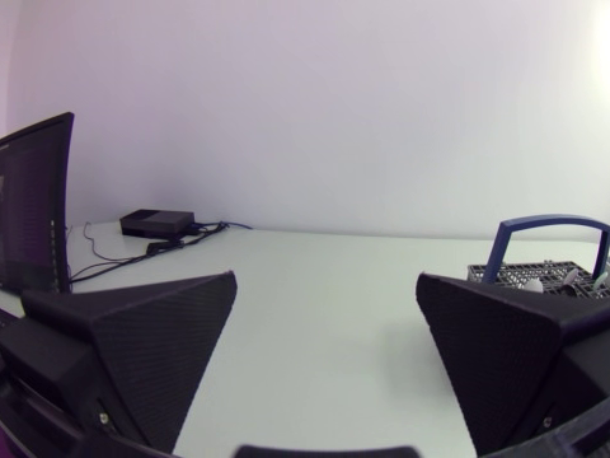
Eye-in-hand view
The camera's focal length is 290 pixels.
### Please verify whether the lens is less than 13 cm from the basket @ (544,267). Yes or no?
No.

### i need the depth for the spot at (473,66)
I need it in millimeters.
The spot at (473,66) sits about 590 mm away.

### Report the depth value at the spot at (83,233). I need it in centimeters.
I'd estimate 81.8 cm.

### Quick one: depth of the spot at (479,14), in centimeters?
It's about 52.3 cm away.

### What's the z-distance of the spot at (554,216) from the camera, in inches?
Close to 9.6 in.

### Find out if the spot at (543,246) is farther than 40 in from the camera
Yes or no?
No.

